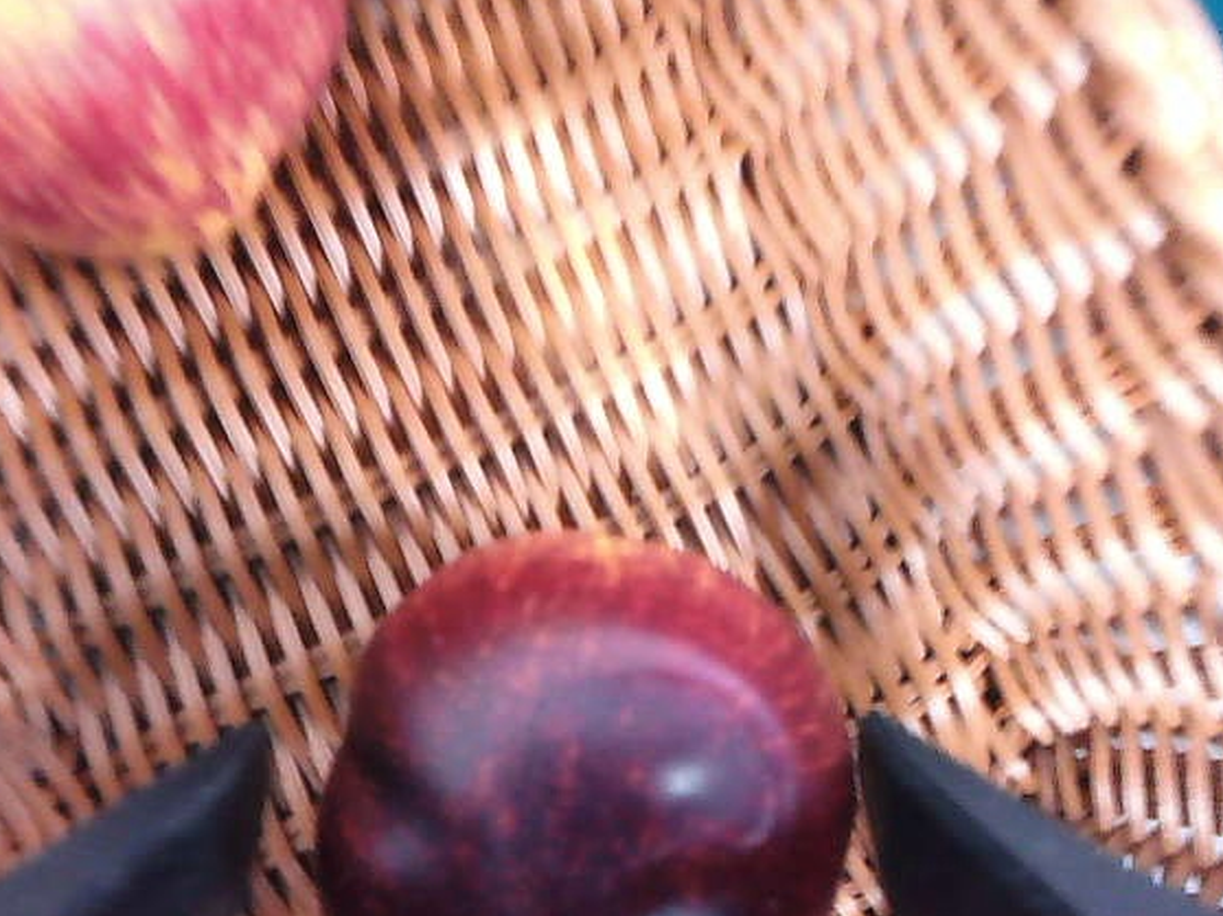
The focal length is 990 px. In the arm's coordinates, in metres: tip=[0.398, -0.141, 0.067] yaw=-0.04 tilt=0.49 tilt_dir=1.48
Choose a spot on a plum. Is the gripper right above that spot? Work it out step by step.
Plum: pixel (588, 785)
Where the gripper would land: (575, 744)
Offset right in the image ~ 0.000 m
Offset up in the image ~ 0.000 m
Image right, in the arm's axes = (cos(yaw), sin(yaw)) = (cos(-0.04), sin(-0.04)) = (0.999, -0.040)
Image up, in the arm's axes = (-sin(yaw), cos(yaw)) = (0.040, 0.999)
Move = offset right * image right + offset up * image up = 0.000 * (0.999, -0.040) + 0.000 * (0.040, 0.999) = (0.000, 0.000) m
New position = tip + move = (0.398, -0.141) + (0.000, 0.000) = (0.398, -0.141) m
Distance to move = sqrt(0.000**2 + 0.000**2) = 0.000 m
Lined up (within 0.02 m)? 0.000 < 0.02, so yes
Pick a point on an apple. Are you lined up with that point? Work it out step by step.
Apple: pixel (79, 101)
Where the gripper would land: (575, 744)
Offset right in the image ~ -0.050 m
Offset up in the image ~ 0.067 m
Image right, in the arm's axes = (cos(yaw), sin(yaw)) = (cos(-0.04), sin(-0.04)) = (0.999, -0.040)
Image up, in the arm's axes = (-sin(yaw), cos(yaw)) = (0.040, 0.999)
Move = offset right * image right + offset up * image up = -0.050 * (0.999, -0.040) + 0.067 * (0.040, 0.999) = (-0.047, 0.069) m
New position = tip + move = (0.398, -0.141) + (-0.047, 0.069) = (0.351, -0.072) m
Distance to move = sqrt((-0.047)**2 + 0.069**2) = 0.083 m
Lined up (within 0.02 m)? 0.083 >= 0.02, so no
